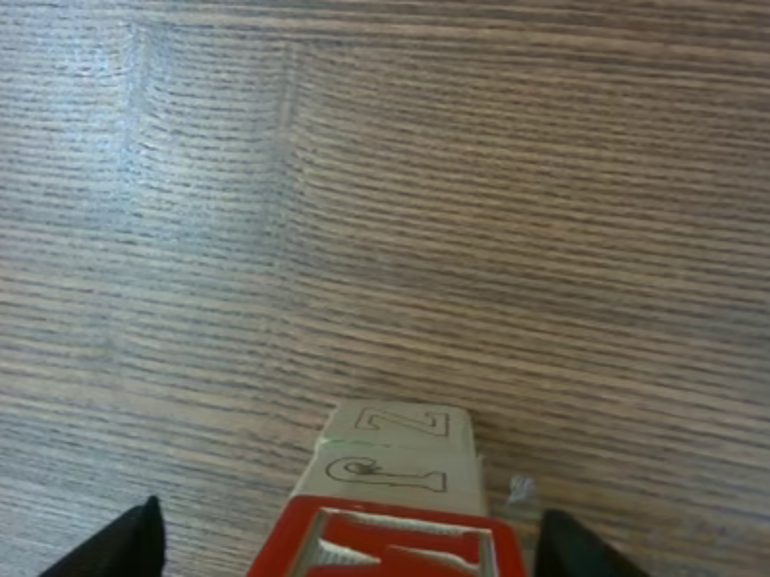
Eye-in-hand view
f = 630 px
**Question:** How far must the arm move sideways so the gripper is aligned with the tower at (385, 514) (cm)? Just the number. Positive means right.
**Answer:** +0.5

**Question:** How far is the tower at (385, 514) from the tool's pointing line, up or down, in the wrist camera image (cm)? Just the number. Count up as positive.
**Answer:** +1.2

